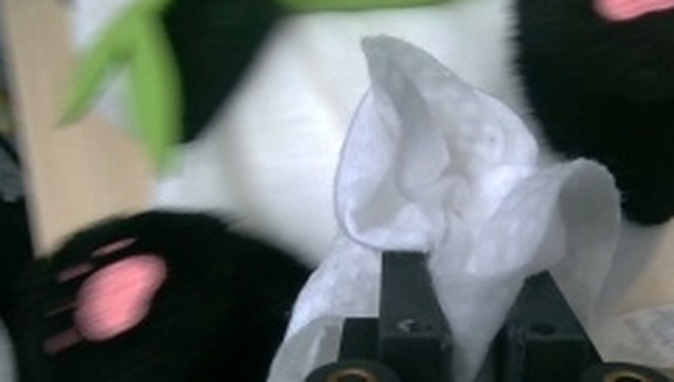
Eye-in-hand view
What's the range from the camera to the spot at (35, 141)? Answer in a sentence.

The distance between the camera and the spot at (35, 141) comes out to 0.291 metres.

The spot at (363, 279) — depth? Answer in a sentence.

Looking through the camera, the spot at (363, 279) is about 0.107 metres away.

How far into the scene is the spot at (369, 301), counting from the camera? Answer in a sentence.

Relative to the camera, the spot at (369, 301) sits at a depth of 0.105 metres.

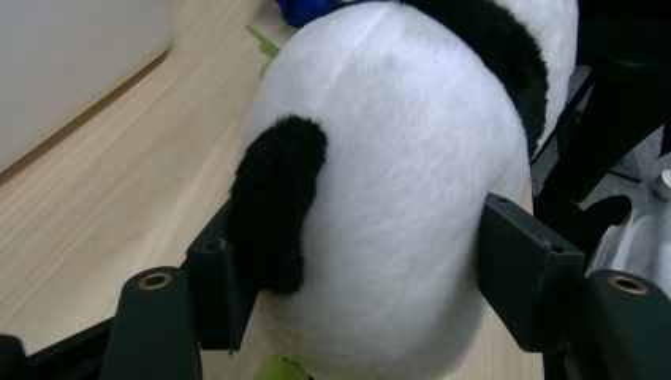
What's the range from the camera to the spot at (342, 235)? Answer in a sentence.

The distance between the camera and the spot at (342, 235) comes out to 0.079 metres.

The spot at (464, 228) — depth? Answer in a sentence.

Looking through the camera, the spot at (464, 228) is about 0.086 metres away.

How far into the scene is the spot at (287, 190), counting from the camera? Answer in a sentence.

Relative to the camera, the spot at (287, 190) sits at a depth of 0.075 metres.

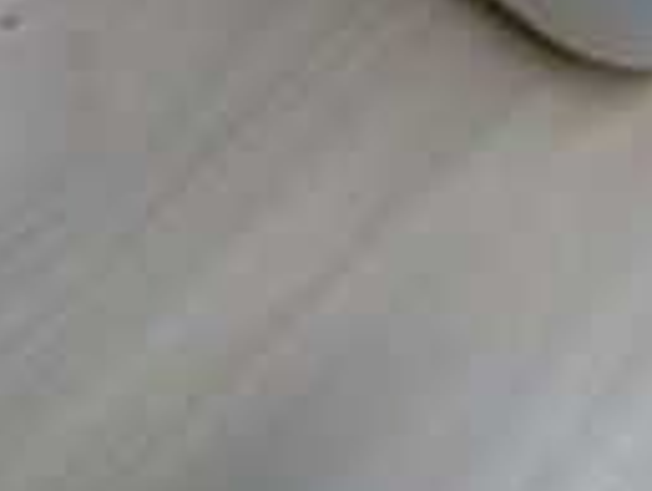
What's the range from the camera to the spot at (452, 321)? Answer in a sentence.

The distance between the camera and the spot at (452, 321) comes out to 0.196 metres.

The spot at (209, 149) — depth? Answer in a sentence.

Looking through the camera, the spot at (209, 149) is about 0.195 metres away.

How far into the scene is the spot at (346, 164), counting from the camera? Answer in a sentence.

Relative to the camera, the spot at (346, 164) sits at a depth of 0.203 metres.

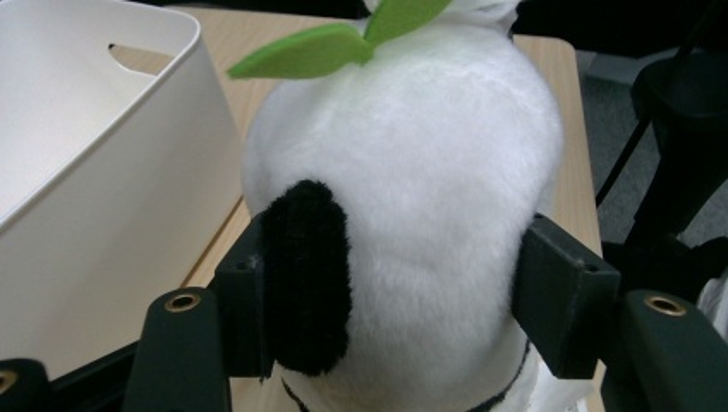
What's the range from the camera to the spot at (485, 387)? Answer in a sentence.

The distance between the camera and the spot at (485, 387) comes out to 0.093 metres.

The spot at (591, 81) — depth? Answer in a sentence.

Looking through the camera, the spot at (591, 81) is about 1.440 metres away.

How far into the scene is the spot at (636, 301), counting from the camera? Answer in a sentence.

Relative to the camera, the spot at (636, 301) sits at a depth of 0.063 metres.

